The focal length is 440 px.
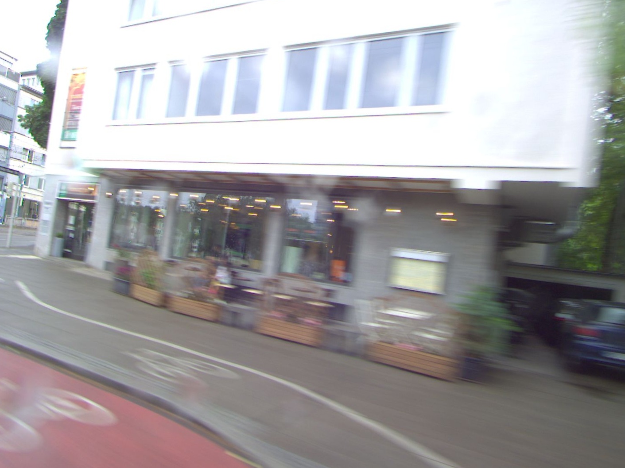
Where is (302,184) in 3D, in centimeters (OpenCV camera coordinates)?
(-27, -123, 1142)

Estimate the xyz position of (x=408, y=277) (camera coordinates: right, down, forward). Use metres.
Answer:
(2.22, 0.99, 10.41)

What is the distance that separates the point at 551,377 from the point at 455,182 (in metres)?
4.07

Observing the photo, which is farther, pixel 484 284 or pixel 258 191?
pixel 258 191

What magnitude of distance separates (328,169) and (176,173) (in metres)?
4.76

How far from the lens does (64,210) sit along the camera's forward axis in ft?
53.9

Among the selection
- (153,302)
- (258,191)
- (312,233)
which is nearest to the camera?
(153,302)

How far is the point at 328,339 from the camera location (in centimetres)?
875

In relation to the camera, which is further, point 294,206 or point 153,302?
point 294,206

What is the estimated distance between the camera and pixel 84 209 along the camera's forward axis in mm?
17349

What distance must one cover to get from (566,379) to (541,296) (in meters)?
13.1

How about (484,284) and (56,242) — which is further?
(56,242)

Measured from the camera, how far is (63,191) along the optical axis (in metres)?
16.0

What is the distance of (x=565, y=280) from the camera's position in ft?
52.2

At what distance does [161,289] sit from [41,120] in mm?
20210

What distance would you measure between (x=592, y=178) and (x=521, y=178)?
3.53ft

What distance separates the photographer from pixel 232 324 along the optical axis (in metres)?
8.55

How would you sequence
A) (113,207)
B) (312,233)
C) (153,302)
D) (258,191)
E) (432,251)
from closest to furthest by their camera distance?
(153,302) → (432,251) → (312,233) → (258,191) → (113,207)

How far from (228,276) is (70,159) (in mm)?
8829

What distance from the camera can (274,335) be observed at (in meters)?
7.92

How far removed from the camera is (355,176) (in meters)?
9.90

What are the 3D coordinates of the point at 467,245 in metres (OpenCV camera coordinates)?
(3.41, 0.25, 9.99)

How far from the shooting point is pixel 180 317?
28.9 ft
